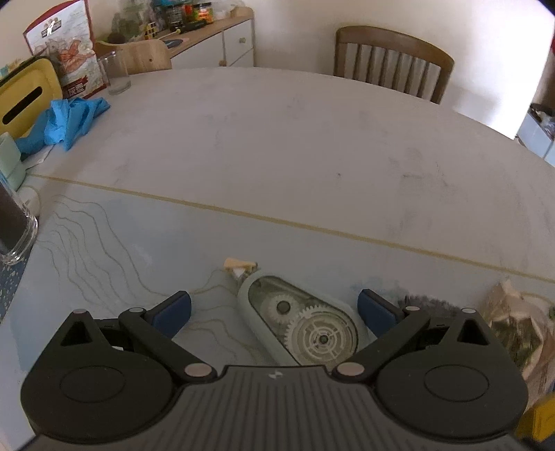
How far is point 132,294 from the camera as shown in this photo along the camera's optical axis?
15.8cm

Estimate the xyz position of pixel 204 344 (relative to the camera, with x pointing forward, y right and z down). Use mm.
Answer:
(141, -42, 68)

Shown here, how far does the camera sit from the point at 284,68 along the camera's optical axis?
0.937 m

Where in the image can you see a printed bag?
(69,52)

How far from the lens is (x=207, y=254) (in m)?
0.177

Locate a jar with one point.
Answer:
(14, 226)

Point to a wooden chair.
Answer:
(392, 62)

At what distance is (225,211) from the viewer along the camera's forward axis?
0.199 metres

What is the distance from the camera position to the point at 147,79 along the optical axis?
1.281 ft

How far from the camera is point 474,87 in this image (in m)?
0.726

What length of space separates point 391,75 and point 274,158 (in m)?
0.892

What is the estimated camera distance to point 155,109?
0.308 m

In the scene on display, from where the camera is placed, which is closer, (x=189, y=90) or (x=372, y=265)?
(x=372, y=265)

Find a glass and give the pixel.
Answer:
(116, 75)

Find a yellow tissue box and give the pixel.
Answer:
(24, 101)

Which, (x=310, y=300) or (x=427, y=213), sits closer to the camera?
(x=310, y=300)

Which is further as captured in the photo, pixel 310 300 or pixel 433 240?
pixel 433 240

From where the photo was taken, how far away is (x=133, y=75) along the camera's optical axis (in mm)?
417

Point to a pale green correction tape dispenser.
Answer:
(298, 326)

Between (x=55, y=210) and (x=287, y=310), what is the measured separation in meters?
0.261

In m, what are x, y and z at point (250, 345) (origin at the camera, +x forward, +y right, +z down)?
(0.141, -0.014, 0.067)

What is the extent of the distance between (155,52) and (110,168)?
1.135 ft

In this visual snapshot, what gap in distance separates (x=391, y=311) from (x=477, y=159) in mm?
285
